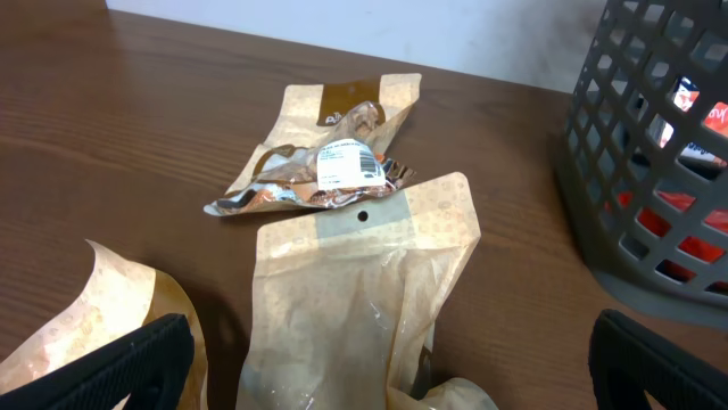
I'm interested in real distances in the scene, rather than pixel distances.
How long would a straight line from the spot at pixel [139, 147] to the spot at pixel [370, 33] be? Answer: ~14.2 inches
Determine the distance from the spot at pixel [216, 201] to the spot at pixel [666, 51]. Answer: ~12.0 inches
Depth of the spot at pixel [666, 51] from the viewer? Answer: ~8.4 inches
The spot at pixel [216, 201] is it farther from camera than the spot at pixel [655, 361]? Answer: yep
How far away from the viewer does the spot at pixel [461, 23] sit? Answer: ~20.2 inches
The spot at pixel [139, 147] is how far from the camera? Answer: ~13.5 inches
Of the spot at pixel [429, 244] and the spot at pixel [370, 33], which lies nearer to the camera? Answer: the spot at pixel [429, 244]
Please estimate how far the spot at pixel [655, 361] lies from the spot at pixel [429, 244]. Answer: ~6.8 inches
